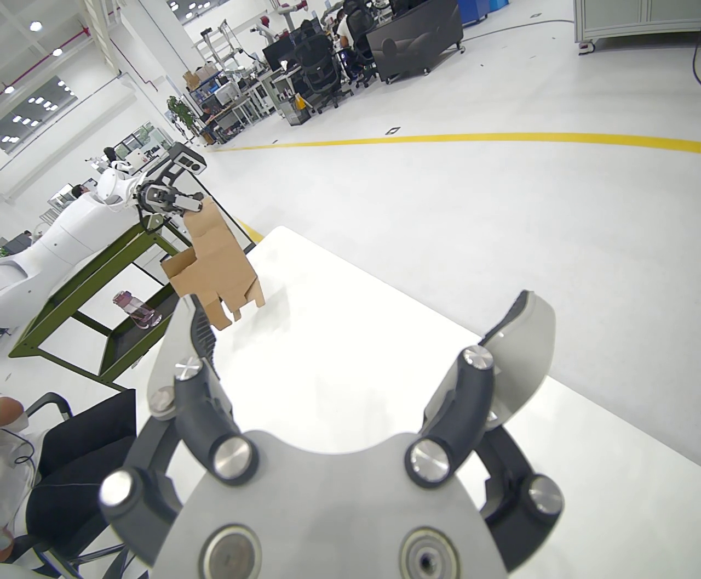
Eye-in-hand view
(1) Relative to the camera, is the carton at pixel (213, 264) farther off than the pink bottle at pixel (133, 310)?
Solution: no
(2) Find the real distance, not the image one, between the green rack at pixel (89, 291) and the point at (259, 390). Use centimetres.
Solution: about 81.5 centimetres
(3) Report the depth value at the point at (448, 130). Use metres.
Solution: about 2.072 metres
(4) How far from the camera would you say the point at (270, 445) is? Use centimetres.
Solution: about 6.3 centimetres
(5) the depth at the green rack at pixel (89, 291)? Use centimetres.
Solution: about 83.3 centimetres
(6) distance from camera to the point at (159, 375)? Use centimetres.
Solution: about 8.1 centimetres
